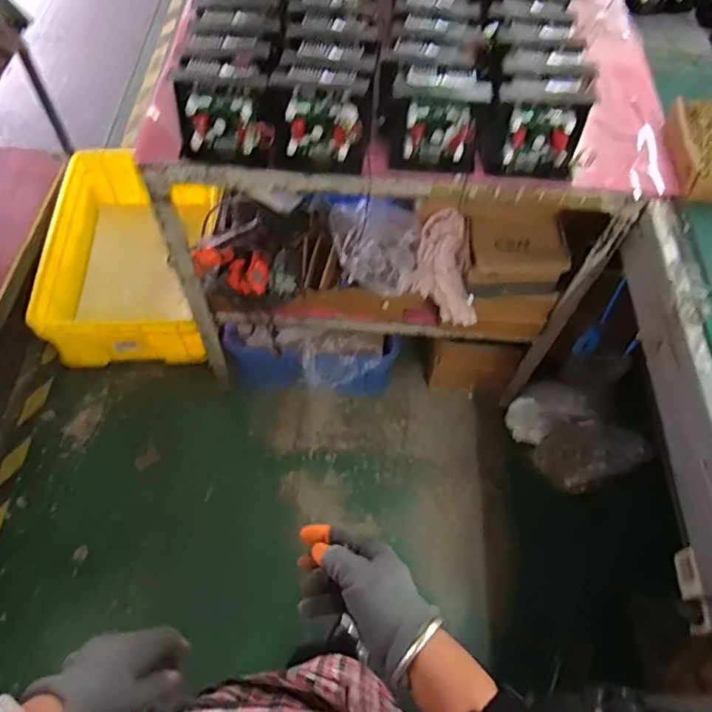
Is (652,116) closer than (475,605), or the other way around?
(652,116)

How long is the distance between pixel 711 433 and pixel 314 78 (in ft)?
2.27

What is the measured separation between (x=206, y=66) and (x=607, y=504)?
3.833ft

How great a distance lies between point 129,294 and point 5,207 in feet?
1.29

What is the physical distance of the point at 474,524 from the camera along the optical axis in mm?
1361

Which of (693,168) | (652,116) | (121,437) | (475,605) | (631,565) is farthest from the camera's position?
(121,437)

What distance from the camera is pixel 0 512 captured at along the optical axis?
1301 millimetres

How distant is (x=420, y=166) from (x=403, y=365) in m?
0.73

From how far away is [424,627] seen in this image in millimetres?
409

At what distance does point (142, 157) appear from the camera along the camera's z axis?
34.81 inches

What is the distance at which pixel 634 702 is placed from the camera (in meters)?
0.75

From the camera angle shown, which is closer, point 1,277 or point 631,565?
point 631,565

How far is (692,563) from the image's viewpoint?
73.3cm

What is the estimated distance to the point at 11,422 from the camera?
141.1 centimetres

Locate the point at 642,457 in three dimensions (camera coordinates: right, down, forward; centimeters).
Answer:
(64.6, 22.9, 129.4)

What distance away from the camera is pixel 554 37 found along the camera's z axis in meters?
0.87

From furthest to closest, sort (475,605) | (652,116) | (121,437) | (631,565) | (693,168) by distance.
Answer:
(121,437)
(475,605)
(631,565)
(652,116)
(693,168)

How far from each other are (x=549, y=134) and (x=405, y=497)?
3.004 ft

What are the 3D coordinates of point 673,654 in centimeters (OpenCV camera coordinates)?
(54.3, 50.9, 98.0)

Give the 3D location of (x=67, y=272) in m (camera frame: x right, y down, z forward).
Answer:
(-0.762, -0.220, 1.515)

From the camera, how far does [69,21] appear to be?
2215mm

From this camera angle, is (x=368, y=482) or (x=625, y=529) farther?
(x=368, y=482)

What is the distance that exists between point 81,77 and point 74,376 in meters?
1.31
